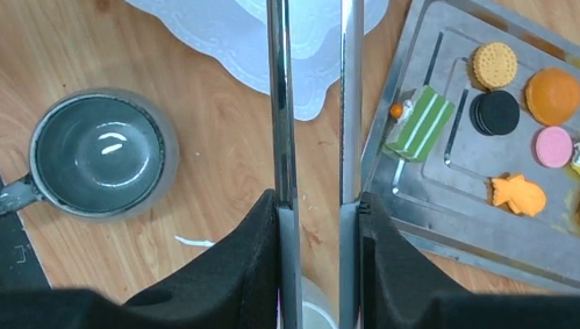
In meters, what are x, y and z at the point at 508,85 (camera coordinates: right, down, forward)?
(0.228, -0.082, 0.496)

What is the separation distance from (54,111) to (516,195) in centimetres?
41.2

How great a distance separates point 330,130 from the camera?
45.6 cm

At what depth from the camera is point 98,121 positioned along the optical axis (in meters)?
0.39

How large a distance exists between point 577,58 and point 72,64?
49.1cm

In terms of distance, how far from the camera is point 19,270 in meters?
0.41

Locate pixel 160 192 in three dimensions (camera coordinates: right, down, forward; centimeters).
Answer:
(-8.7, 1.9, 35.6)

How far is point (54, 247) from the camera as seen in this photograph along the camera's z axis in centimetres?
40.9

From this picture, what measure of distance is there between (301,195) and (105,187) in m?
0.16

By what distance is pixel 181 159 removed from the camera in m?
0.43

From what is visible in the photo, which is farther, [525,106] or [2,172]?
[525,106]

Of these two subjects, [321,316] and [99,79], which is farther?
[99,79]

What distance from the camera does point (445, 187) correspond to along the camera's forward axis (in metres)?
0.48

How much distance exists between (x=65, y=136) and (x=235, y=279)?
329 mm

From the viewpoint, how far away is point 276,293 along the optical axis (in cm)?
12.2

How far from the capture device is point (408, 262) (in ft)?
0.30

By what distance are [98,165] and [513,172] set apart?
391 millimetres

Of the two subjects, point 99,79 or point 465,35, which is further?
point 465,35

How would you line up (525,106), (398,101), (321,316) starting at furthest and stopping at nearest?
(525,106)
(398,101)
(321,316)

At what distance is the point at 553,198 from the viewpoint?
1.674ft

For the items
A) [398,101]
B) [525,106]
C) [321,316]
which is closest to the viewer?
[321,316]

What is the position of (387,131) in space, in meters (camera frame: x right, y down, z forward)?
(0.093, -0.031, 0.466)

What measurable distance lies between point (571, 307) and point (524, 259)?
52.9cm
